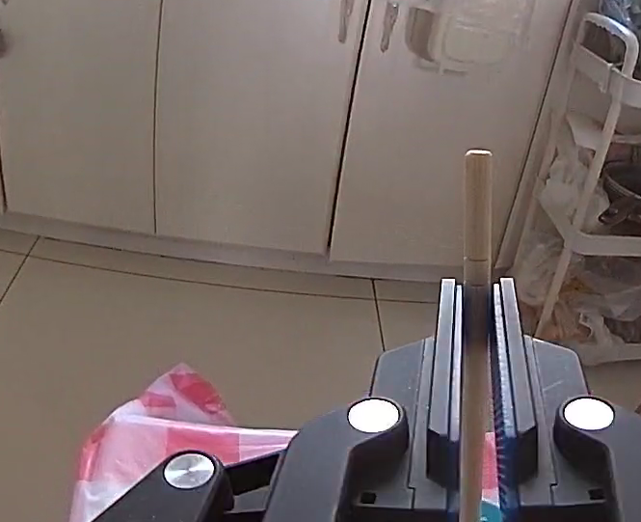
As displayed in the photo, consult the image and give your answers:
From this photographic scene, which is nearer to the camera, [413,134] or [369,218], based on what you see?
[413,134]

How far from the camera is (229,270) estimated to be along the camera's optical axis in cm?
129.7

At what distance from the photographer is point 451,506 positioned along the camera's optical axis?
0.074m

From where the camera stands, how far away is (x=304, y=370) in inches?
43.37

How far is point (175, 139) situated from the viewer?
43.75 inches

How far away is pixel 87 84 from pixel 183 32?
0.225m

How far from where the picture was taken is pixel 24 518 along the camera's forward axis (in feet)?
2.481

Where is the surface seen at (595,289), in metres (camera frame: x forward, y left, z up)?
(1.079, -0.532, -0.070)

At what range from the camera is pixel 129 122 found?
1090 mm

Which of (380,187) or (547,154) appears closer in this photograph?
(547,154)

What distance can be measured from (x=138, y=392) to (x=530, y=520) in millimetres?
1016

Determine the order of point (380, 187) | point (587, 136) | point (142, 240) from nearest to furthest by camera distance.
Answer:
point (587, 136) → point (380, 187) → point (142, 240)

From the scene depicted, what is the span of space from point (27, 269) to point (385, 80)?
2.812 ft

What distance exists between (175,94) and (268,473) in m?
1.060

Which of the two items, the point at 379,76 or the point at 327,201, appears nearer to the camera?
the point at 379,76

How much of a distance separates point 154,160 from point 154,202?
0.097 metres

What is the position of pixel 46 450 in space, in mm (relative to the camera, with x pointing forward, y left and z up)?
(865, 457, -319)

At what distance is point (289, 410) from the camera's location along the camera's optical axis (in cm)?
102.3

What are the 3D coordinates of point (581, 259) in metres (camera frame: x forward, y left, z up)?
(0.997, -0.466, -0.006)

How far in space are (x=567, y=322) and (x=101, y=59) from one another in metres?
1.016

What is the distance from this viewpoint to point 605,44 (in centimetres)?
83.6

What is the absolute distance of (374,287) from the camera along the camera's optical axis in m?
1.320

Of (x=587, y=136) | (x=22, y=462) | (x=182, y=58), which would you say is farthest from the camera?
(x=182, y=58)
